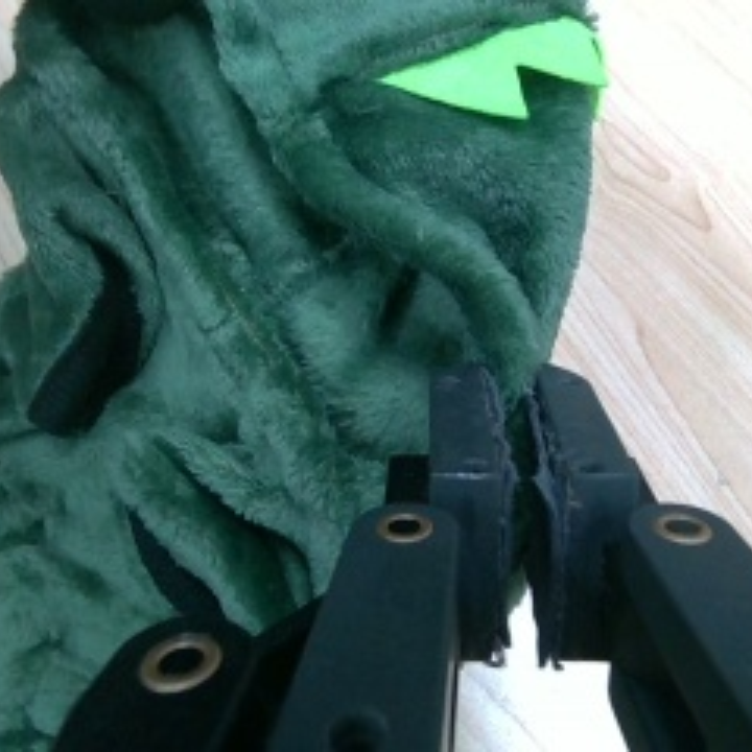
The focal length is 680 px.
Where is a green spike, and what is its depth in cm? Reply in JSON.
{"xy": [468, 79], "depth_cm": 9.5}
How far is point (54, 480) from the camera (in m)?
0.16
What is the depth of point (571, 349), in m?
0.23
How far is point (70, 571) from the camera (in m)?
0.16
